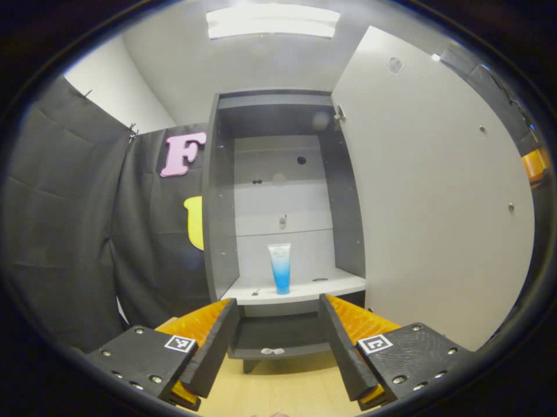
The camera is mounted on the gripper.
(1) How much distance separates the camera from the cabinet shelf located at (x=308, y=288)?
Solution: 17.6 inches.
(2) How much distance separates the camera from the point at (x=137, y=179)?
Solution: 37.0 inches.
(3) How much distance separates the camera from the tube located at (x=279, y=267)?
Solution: 16.8 inches.
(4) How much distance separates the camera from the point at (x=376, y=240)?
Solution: 14.6 inches.
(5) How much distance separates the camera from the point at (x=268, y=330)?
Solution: 20.3 inches.
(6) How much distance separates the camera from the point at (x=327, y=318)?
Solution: 4.2 inches.
